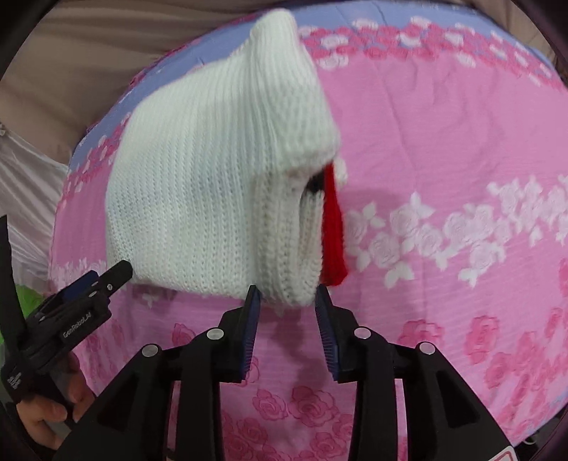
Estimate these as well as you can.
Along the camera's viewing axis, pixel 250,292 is 11.3 centimetres out.
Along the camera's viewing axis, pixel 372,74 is 16.6 centimetres out.
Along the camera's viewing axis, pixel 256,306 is 10.8 centimetres out.
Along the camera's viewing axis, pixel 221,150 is 12.6 centimetres out.
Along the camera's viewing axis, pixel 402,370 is 6.2 centimetres out.
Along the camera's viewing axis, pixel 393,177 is 14.4 centimetres out.
